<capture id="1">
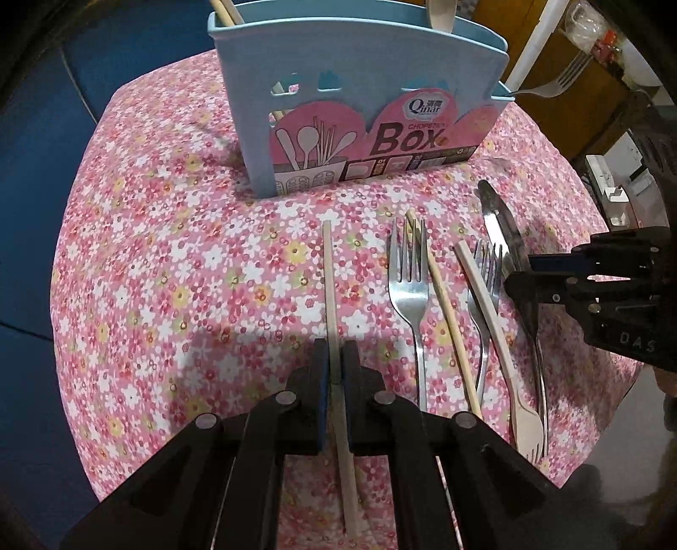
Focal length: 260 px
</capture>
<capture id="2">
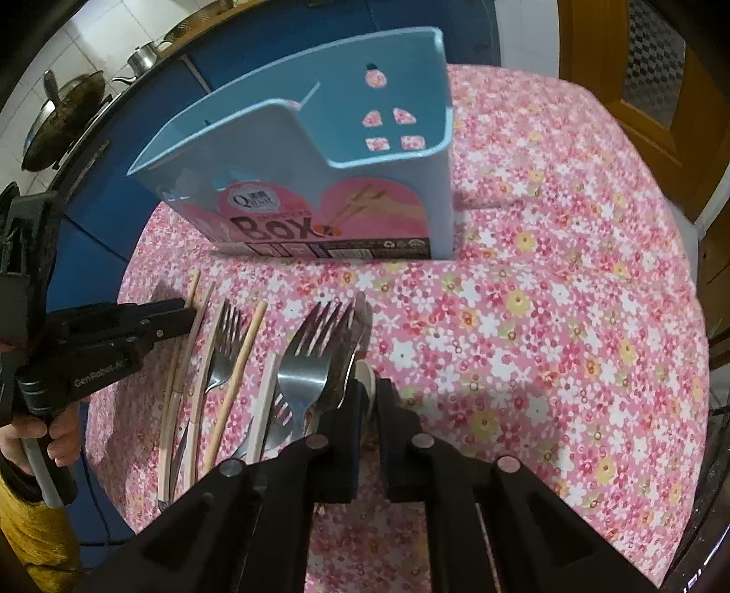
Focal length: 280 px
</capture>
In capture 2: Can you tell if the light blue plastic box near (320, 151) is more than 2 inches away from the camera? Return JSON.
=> {"result": true}
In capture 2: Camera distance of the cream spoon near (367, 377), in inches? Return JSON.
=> {"result_in": 4.8}
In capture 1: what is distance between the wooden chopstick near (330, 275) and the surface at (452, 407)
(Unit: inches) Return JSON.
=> {"result_in": 3.9}
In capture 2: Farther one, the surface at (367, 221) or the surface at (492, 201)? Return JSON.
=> {"result": "surface at (492, 201)"}
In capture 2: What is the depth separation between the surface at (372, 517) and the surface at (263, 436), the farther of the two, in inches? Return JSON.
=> {"result_in": 1.1}
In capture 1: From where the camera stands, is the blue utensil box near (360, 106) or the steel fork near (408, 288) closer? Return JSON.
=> {"result": "blue utensil box"}
